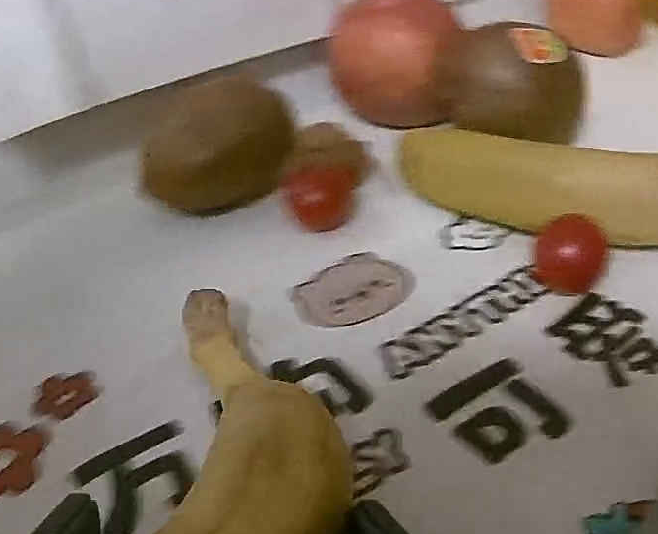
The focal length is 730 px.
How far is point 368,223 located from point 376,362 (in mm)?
75

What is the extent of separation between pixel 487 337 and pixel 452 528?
0.226 feet

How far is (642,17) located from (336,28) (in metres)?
0.19

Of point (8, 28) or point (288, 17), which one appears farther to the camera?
point (288, 17)

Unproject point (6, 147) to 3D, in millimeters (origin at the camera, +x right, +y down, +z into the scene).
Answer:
(-135, -54, 290)

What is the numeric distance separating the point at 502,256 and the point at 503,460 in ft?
0.29

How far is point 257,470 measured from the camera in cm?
12.9

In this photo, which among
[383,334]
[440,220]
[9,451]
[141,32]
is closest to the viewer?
[9,451]

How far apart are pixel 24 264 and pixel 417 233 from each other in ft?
0.51

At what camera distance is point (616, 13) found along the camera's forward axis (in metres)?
0.37

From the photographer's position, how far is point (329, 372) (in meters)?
0.21

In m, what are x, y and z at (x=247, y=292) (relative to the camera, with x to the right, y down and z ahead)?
(-0.028, 0.009, 0.250)

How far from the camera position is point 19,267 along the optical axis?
27.8 cm

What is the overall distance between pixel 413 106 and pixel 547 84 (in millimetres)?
63

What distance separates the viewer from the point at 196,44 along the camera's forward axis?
0.31 meters

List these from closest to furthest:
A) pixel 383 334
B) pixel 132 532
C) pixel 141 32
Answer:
pixel 132 532, pixel 383 334, pixel 141 32

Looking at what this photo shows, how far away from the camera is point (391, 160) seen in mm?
314

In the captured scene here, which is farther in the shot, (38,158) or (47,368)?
(38,158)

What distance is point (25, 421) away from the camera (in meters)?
0.21

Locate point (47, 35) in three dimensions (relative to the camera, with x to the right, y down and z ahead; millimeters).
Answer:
(-112, -97, 276)

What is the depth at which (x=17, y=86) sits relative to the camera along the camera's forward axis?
274 mm

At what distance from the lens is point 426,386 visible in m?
0.21

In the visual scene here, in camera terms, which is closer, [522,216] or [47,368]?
[47,368]
